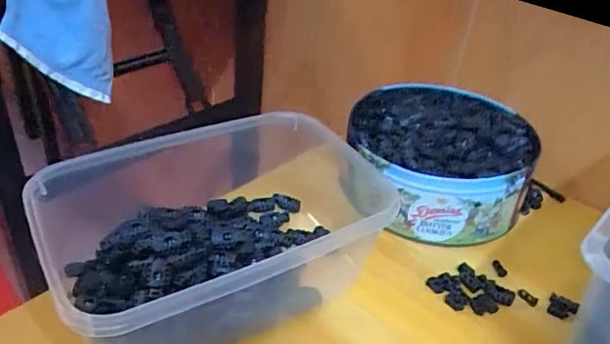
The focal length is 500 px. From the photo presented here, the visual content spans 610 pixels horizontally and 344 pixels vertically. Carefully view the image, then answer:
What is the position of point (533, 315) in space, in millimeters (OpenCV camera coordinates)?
(185, 116, 408)

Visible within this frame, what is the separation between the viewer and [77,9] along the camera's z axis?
46.2 centimetres

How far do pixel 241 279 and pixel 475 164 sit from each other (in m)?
0.253

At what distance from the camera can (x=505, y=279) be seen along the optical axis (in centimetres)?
44.2

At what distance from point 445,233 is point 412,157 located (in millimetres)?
76

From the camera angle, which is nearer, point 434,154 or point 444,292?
point 444,292

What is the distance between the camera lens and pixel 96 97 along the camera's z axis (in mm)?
496

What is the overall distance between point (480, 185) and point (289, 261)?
8.24 inches

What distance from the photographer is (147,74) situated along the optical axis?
0.691 metres

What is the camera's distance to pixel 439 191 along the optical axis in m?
0.438

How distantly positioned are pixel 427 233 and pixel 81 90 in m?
0.358

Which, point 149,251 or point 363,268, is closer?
point 149,251

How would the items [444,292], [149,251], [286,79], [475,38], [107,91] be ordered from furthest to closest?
[286,79]
[475,38]
[107,91]
[444,292]
[149,251]

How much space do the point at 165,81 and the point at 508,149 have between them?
45.6 centimetres

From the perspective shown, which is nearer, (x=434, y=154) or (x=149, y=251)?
(x=149, y=251)

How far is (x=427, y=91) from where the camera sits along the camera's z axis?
23.29 inches

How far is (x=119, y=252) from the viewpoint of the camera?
383 millimetres

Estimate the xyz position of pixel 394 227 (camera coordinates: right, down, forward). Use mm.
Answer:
(83, 51, 466)

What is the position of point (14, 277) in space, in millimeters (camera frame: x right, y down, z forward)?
(-486, 177, 843)

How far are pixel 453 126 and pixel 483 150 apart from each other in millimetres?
53

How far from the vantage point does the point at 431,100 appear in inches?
22.78

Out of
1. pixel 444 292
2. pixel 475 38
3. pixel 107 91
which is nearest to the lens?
pixel 444 292

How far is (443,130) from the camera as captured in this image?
0.513 metres
